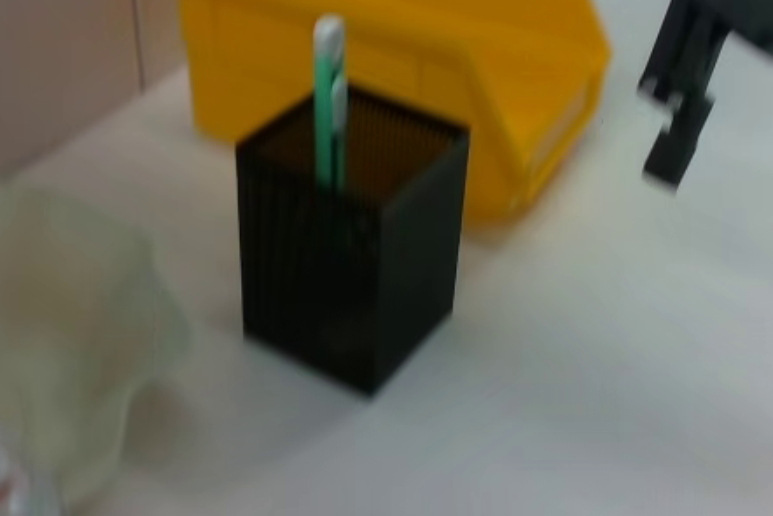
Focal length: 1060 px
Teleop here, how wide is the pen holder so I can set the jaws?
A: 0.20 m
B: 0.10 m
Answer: B
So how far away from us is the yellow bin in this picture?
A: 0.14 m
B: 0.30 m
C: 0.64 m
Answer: C
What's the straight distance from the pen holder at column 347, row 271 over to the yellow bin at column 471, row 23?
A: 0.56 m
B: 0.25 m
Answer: B
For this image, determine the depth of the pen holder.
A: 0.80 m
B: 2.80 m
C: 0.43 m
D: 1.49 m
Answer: C
